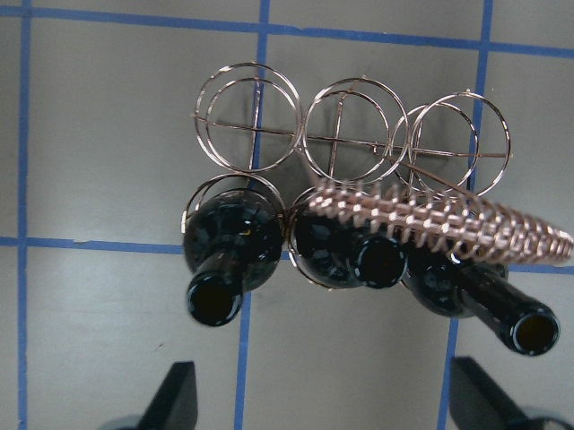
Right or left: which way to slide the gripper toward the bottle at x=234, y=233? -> Left for the bottle at x=234, y=233.
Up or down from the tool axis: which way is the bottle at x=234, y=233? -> You'd move up.
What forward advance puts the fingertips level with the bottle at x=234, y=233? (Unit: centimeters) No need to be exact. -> I'd say 12 cm.
